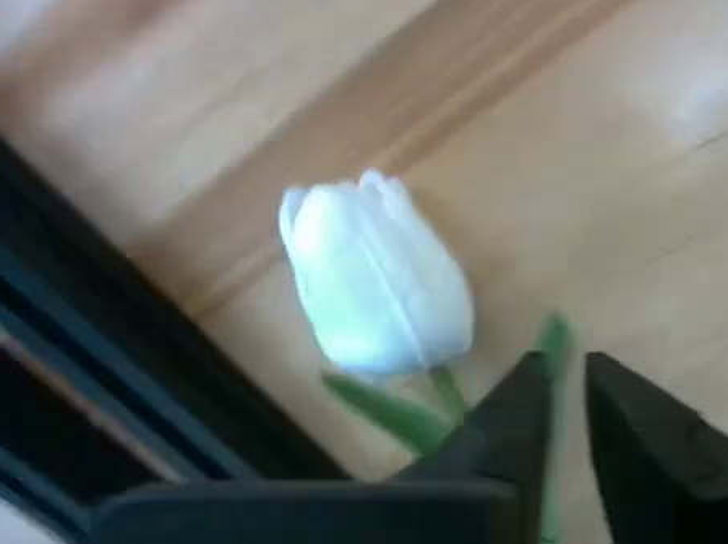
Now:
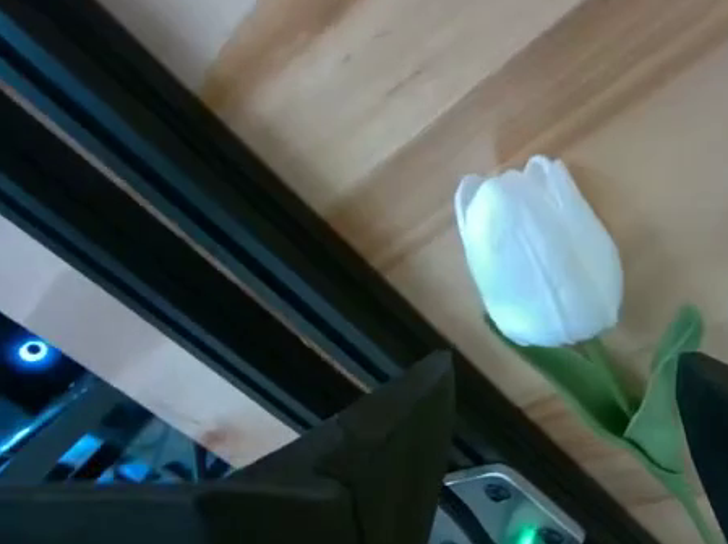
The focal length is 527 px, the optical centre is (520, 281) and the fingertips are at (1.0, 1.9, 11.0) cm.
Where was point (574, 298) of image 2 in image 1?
[426, 308]
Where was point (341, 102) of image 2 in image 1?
[151, 117]
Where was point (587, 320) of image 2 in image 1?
[443, 335]
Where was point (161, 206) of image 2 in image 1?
out of view
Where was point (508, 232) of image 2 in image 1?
[344, 235]
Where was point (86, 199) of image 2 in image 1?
out of view
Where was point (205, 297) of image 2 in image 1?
out of view
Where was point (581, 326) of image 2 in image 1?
[436, 341]
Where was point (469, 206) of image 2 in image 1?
[298, 213]
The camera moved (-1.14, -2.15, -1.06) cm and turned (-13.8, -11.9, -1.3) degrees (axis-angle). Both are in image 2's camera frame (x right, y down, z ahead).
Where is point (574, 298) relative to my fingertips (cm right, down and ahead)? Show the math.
Same point in image 1: (426, 308)
Lens distortion: small
With the camera's turn undone = (426, 308) rotated by (13.8, 11.9, 1.3) degrees = (537, 179)
Disparity in y = 179 - 298 = -119 px
Pixels from centre = 179 - 281 = -102 px
Depth = (focal length × move down - pixels from centre × move ahead) / disparity = (527 × (-2.15) - (-102) × (-1.06)) / (-119) = (-1133.05 - 108.12) / (-119) = -1241.17 / (-119) = 10.4 cm
Right of the camera = (x - centre x) × depth / focal length = (574 - 520) × 10.4 / 527 = 1.1 cm
Down from the camera = (y - centre y) × depth / focal length = (298 - 281) × 10.4 / 527 = 0.3 cm
Offset = (right, down, depth) - fingertips = (1.1, 0.3, 10.4) - (1.0, 1.9, 11.0) = (0.1, -1.6, -0.6) cm
Would closing now pinch that exact spot? maybe
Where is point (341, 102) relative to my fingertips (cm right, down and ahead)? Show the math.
Same point in image 1: (151, 117)
Lens distortion: small
With the camera's turn undone = (151, 117) rotated by (13.8, 11.9, 1.3) degrees = (272, -14)
Disparity in y = -14 - 102 = -116 px
Pixels from centre = -14 - 281 = -295 px
Depth = (focal length × move down - pixels from centre × move ahead) / disparity = (527 × (-2.15) - (-295) × (-1.06)) / (-116) = (-1133.05 - 312.7) / (-116) = -1445.75 / (-116) = 12.5 cm
Right of the camera = (x - centre x) × depth / focal length = (341 - 520) × 12.5 / 527 = -4.2 cm
Down from the camera = (y - centre y) × depth / focal length = (102 - 281) × 12.5 / 527 = -4.2 cm
Offset = (right, down, depth) - fingertips = (-4.2, -4.2, 12.5) - (1.0, 1.9, 11.0) = (-5.2, -6.1, 1.5) cm
Would closing now pinch that exact spot? no
